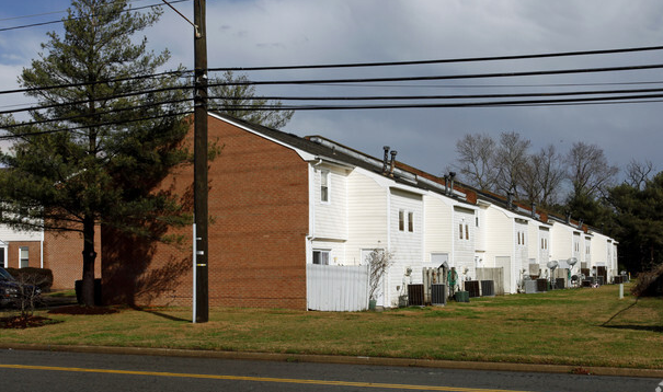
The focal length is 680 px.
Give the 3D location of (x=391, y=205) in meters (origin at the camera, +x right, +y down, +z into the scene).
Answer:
(2.66, 0.41, 29.92)

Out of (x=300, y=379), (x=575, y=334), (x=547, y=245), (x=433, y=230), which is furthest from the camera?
(x=547, y=245)

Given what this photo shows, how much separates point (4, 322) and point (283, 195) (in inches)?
425

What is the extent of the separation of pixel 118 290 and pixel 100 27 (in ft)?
37.0

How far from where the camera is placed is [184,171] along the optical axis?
28.0 meters

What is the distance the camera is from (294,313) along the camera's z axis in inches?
951

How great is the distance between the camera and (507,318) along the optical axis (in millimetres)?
22755

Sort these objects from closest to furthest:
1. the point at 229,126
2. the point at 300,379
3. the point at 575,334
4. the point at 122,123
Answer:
1. the point at 300,379
2. the point at 575,334
3. the point at 122,123
4. the point at 229,126

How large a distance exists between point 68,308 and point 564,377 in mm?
18819

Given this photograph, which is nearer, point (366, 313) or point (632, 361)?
point (632, 361)

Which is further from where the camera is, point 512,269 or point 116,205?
point 512,269

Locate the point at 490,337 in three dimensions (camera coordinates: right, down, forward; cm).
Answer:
(384, 343, 1643)

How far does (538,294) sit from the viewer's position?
44.3 metres

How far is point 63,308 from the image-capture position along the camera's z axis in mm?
24915

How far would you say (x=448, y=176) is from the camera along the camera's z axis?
147 ft

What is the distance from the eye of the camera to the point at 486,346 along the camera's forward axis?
1486 cm

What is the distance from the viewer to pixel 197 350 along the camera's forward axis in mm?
15097

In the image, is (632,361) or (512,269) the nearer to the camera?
(632,361)

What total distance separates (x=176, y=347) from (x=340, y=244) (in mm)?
14216

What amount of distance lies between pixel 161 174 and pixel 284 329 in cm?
1075

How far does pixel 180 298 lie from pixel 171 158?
6266 mm

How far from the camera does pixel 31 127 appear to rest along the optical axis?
904 inches

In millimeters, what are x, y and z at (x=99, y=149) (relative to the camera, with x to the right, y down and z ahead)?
(-8244, -1652, 24037)
